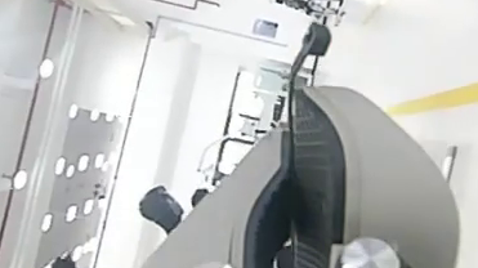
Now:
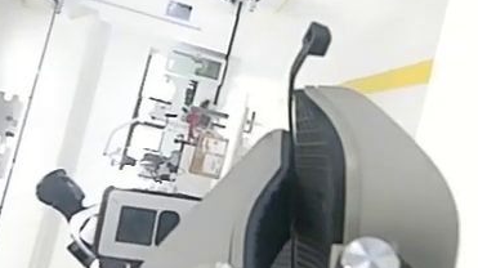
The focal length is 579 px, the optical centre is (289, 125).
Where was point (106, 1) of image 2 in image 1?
[196, 24]
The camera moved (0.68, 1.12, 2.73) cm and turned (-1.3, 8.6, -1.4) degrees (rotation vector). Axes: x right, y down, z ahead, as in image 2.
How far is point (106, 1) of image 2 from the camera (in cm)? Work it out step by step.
Same point in image 1: (196, 24)
Lens distortion: small
Without the rotation = (196, 24) rotated by (1.3, -8.6, 1.4) degrees = (106, 3)
Shift in y = 3 - 1 = 2 px, too small to triangulate
Depth ≈ 710.2 cm
